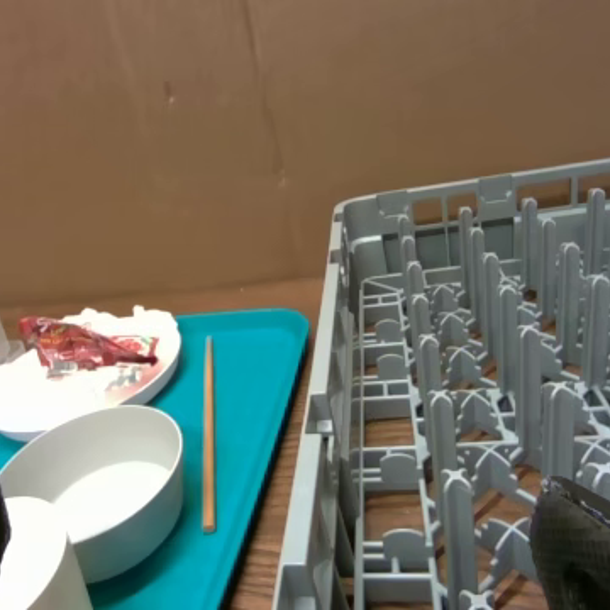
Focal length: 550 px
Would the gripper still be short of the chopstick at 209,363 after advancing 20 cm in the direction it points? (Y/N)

Y

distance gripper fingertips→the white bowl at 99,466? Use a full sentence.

Distance from the claw tips to the white bowl at 99,466 is estimated at 328 mm.

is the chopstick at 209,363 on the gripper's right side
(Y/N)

N

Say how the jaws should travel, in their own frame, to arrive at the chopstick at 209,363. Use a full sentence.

The hand-frame displacement from the fingertips to the chopstick at 209,363 is 55 mm left, 189 mm down and 364 mm forward.

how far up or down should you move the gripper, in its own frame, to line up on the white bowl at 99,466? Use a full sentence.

The up/down move of the end effector in its own frame that lines it up with the white bowl at 99,466 is 197 mm down.

